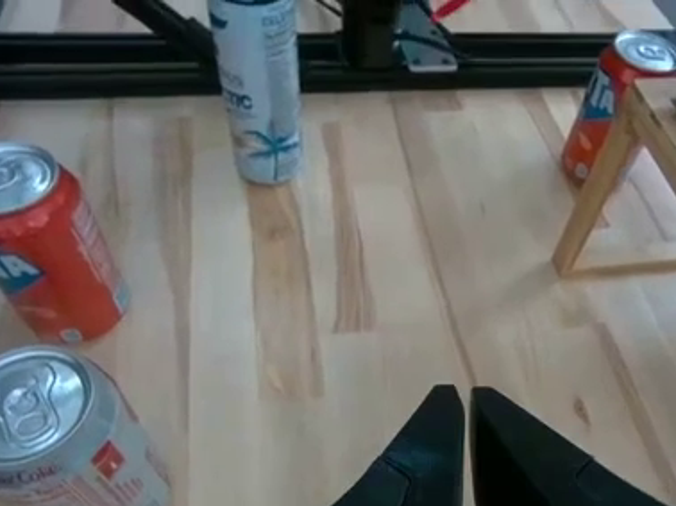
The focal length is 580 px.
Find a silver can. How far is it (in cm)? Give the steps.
Location: (276, 140)
Opposite edges: (224, 93), (299, 89)
Size in the image = sqrt((299 - 224)**2 + (93 - 89)**2) = 75 px
Actual size ~ 5.4 cm
Distance from the camera = focal length * actual size / size in the image = 580 * 5.4 / 75 = 41.8 cm
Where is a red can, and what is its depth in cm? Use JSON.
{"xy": [18, 215], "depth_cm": 29.8}
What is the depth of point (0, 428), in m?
0.233
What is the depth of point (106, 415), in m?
0.250
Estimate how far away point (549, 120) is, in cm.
59.2
